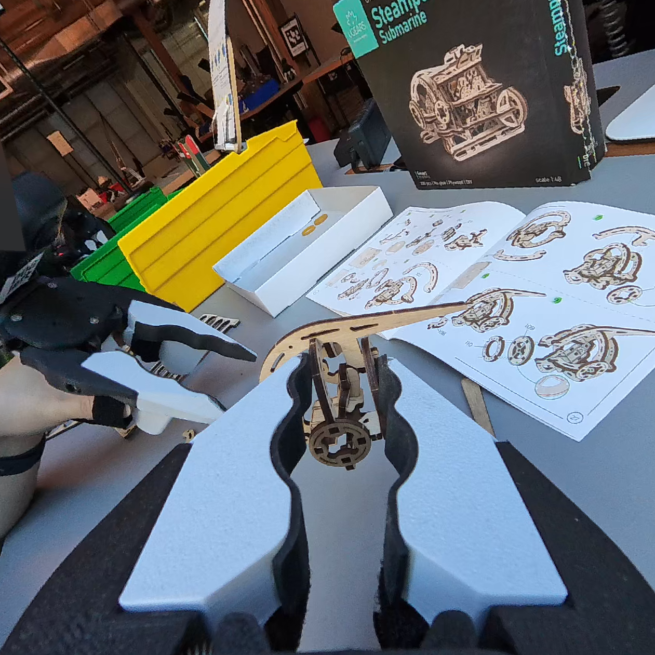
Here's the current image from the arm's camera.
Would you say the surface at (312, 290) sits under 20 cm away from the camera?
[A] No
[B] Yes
[A]

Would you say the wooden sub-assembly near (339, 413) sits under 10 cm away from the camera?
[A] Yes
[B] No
[B]

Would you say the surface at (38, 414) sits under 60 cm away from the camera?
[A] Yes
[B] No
[A]

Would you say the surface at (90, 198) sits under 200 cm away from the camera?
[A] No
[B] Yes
[A]

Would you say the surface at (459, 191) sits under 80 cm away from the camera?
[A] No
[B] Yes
[B]

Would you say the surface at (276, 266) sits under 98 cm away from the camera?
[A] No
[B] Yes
[B]

